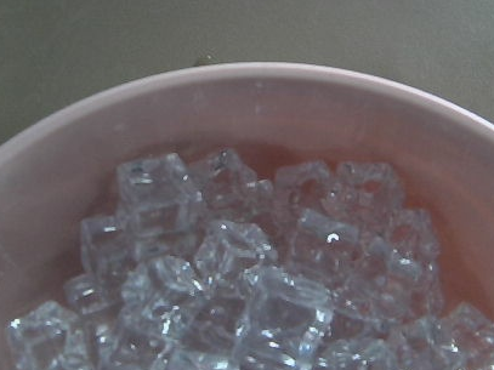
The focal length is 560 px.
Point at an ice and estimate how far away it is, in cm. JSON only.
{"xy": [162, 200], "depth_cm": 18.0}
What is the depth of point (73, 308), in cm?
18.3
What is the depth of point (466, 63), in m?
0.226
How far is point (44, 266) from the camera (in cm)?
17.9
